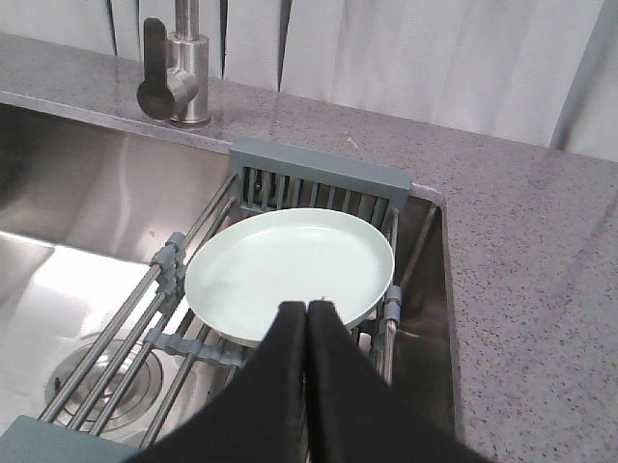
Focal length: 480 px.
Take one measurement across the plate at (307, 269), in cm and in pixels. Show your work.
True size ~ 18.0 cm
Opposite edges: (185, 294), (392, 253)
Size in pixels = sqrt((392 - 185)**2 + (294 - 253)**2) = 211 px
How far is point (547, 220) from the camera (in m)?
0.473
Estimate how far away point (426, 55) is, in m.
0.598
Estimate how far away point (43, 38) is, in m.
0.699
